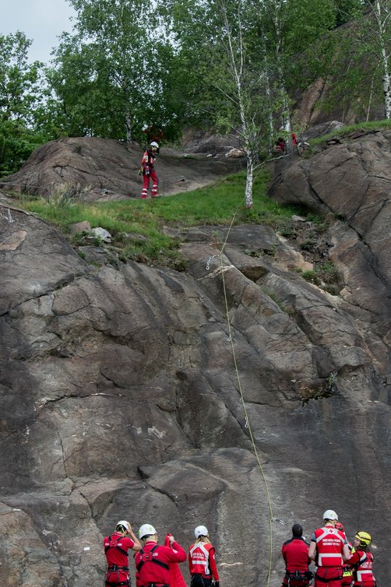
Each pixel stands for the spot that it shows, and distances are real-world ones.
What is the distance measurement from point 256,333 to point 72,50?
24970 millimetres

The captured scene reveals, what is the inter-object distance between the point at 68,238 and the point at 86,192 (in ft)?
33.8

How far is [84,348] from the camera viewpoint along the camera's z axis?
25.9 metres

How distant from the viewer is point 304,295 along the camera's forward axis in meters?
29.8

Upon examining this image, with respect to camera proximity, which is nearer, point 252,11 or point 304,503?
point 304,503

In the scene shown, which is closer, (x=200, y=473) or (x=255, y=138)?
(x=200, y=473)

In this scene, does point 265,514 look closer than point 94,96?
Yes

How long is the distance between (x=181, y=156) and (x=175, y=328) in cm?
2138

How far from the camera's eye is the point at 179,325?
28.6m

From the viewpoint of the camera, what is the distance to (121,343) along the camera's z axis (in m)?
26.7

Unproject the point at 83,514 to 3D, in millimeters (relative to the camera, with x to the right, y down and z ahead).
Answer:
(-2826, 5578, 22018)

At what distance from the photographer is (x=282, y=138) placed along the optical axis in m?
41.0

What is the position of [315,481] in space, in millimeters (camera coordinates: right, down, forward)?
(3314, 5176, 23950)

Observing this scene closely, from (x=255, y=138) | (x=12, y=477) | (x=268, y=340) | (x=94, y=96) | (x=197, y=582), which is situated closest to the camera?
(x=197, y=582)

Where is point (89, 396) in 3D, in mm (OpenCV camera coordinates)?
(-3063, 2969, 24998)

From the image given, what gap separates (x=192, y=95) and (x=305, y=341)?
20797 millimetres

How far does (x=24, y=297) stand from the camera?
2593 centimetres

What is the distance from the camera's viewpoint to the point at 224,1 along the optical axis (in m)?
42.6

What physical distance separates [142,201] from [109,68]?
11.4 meters

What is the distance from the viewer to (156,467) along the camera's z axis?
24.3 metres

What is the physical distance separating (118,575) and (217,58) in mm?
28586

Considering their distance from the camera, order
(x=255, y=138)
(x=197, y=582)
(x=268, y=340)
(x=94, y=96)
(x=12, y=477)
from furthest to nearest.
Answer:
(x=94, y=96) > (x=255, y=138) > (x=268, y=340) > (x=12, y=477) > (x=197, y=582)

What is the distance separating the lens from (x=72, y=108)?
4717 centimetres
